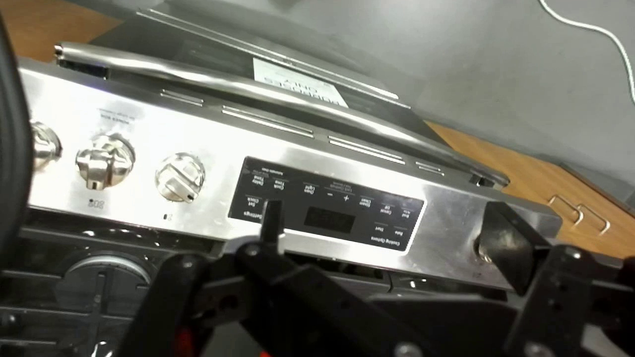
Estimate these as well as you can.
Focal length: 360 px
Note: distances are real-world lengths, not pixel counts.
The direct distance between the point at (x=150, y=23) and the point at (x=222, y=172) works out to 59.5 centimeters.
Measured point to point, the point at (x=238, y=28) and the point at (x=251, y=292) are 125.0 centimeters apart.
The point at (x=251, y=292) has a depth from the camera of 11.4 centimeters.
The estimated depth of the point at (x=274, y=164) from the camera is 42.4 centimeters.
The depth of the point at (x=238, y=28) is 121.6 centimeters.
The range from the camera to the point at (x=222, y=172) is 40.9 centimeters.
